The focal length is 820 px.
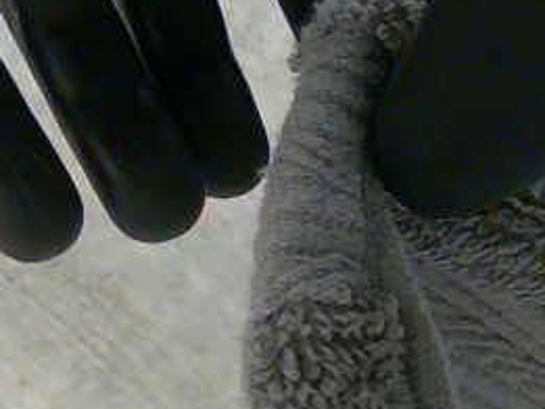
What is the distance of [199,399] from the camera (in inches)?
28.54

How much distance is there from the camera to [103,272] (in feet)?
2.371

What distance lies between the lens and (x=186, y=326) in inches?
29.08

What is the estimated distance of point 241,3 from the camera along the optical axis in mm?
847

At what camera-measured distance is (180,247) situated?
2.480ft

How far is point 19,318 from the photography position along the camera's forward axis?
68.5cm

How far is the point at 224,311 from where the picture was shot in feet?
2.482

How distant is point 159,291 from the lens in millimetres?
737

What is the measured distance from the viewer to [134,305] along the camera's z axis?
28.57 inches
